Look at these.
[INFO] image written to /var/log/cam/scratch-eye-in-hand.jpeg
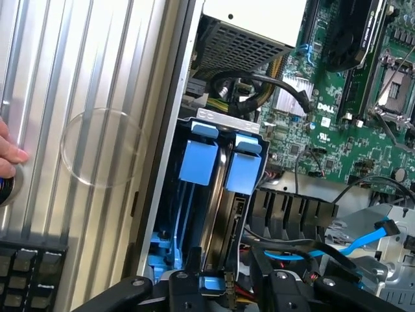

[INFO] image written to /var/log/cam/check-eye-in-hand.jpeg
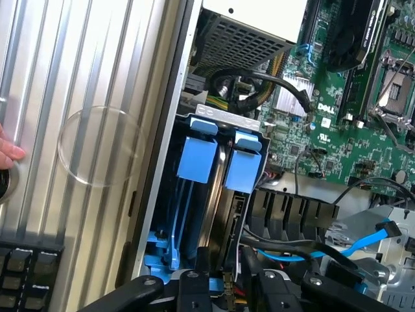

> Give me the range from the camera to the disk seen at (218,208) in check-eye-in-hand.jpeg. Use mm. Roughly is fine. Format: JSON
{"estimate_mm": 173}
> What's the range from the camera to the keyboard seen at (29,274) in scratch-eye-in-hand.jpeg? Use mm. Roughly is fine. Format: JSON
{"estimate_mm": 269}
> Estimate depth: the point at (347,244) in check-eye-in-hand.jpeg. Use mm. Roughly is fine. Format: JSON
{"estimate_mm": 285}
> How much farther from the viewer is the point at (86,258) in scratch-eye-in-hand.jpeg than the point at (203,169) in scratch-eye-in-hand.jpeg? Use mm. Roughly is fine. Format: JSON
{"estimate_mm": 145}
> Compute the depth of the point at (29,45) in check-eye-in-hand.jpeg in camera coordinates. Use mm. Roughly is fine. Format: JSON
{"estimate_mm": 271}
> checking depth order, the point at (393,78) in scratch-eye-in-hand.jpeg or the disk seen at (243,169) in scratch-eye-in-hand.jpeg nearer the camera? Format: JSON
{"estimate": "disk seen at (243,169) in scratch-eye-in-hand.jpeg"}
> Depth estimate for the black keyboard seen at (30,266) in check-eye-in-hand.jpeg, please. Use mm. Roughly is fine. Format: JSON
{"estimate_mm": 268}
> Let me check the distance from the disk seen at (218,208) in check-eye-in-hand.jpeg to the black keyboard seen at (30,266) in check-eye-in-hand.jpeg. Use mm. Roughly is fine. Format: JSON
{"estimate_mm": 232}
